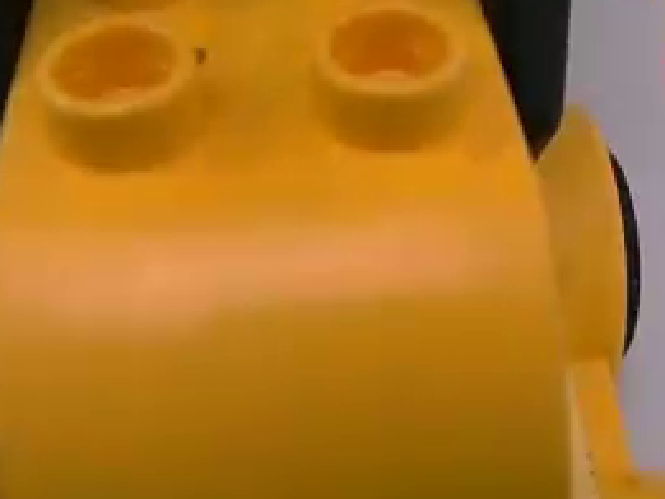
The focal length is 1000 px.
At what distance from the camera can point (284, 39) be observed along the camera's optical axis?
0.069m

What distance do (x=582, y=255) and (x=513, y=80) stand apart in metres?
0.032

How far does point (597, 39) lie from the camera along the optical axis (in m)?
0.165

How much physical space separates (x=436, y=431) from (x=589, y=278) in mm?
46

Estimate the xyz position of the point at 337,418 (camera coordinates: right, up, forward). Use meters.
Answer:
(0.000, -0.009, 0.056)

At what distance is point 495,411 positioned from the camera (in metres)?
0.056

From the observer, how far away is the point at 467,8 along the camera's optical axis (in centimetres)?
7.1

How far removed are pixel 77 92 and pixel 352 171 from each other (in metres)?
0.018

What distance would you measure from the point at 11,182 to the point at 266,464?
0.074 feet

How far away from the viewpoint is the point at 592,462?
0.264 ft

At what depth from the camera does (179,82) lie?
6.1cm

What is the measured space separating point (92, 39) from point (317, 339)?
0.080 feet

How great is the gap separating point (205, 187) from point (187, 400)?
0.013 metres

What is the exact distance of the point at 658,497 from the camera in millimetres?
77

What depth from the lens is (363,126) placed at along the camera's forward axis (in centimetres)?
6.1

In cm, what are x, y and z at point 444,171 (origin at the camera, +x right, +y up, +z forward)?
(0.7, 0.5, 6.0)

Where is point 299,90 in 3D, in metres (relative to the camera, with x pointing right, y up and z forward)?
(-0.002, 0.010, 0.065)

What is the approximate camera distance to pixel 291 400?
0.182ft
